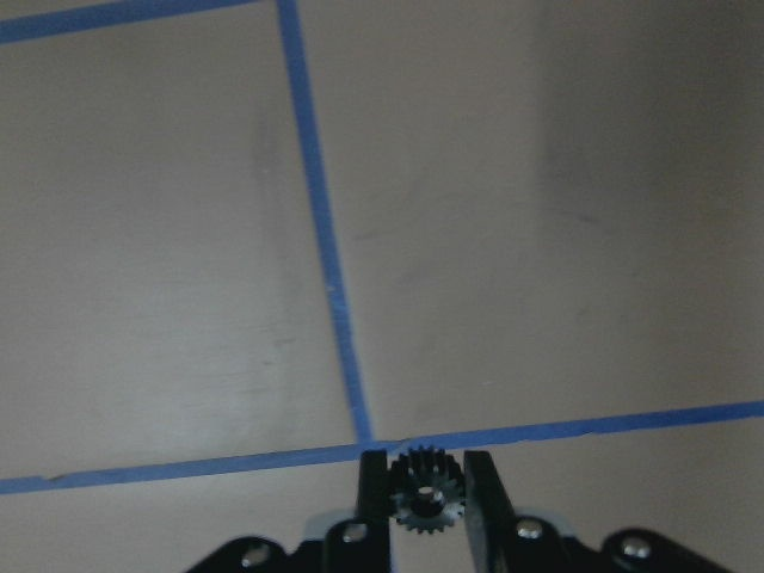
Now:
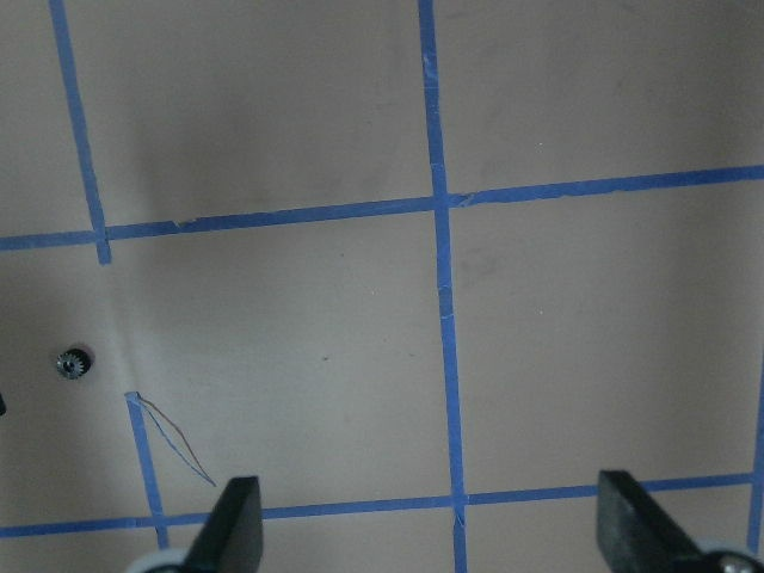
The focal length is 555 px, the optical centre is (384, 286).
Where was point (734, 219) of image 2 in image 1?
[743, 460]
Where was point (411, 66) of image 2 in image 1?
[314, 296]
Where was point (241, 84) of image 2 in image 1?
[105, 324]
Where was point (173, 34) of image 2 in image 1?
[15, 269]
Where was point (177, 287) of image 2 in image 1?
[56, 547]
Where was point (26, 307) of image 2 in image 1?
out of view
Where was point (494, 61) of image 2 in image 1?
[421, 287]
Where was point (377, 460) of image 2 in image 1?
out of view
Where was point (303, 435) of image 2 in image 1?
out of view
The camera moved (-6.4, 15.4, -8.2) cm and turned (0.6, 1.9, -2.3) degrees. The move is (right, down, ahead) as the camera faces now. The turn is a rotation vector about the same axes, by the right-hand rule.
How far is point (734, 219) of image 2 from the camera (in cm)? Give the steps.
In image 1: (743, 460)
Lens distortion: small
Without the rotation = (743, 460) rotated by (-0.6, -1.9, 2.3) degrees = (711, 476)
Disparity in y = 476 - 219 = 257 px
Pixels from centre = 476 - 286 = 190 px
Depth = (focal length * move down - pixels from centre * move ahead) / disparity = (555 * 15.4 - 190 * (-8.2)) / 257 = (8547 - (-1558)) / 257 = 10105 / 257 = 39.3 cm
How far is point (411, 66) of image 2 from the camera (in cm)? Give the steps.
In image 1: (314, 296)
Lens distortion: small
Without the rotation = (314, 296) rotated by (-0.6, -1.9, 2.3) degrees = (295, 299)
Disparity in y = 299 - 66 = 233 px
Pixels from centre = 299 - 286 = 13 px
Depth = (focal length * move down - pixels from centre * move ahead) / disparity = (555 * 15.4 - 13 * (-8.2)) / 233 = (8547 - (-106.6)) / 233 = 8653.6 / 233 = 37.1 cm
